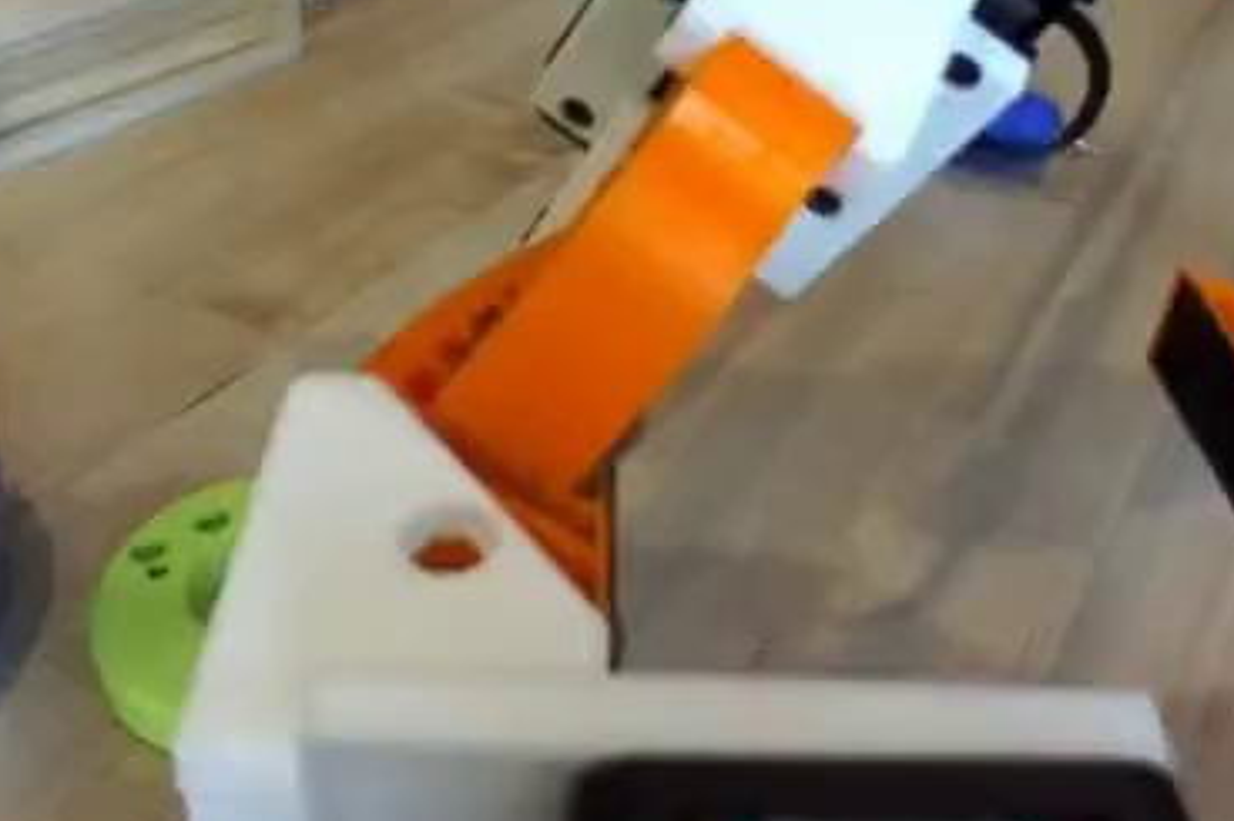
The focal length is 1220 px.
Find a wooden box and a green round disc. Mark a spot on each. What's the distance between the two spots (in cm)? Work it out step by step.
Wooden box: at (18, 51), depth ≈ 55.2 cm
Green round disc: at (159, 588), depth ≈ 33.7 cm
Gap across the image ≈ 23.1 cm
Depth gap = 55.2 - 33.7 = 21.5 cm
Total distance = √(gap across the image² + depth gap²) = √(23.1² + 21.5²) = 31.6 cm
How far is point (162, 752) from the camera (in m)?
0.318
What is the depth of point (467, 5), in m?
0.732
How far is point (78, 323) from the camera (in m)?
0.463
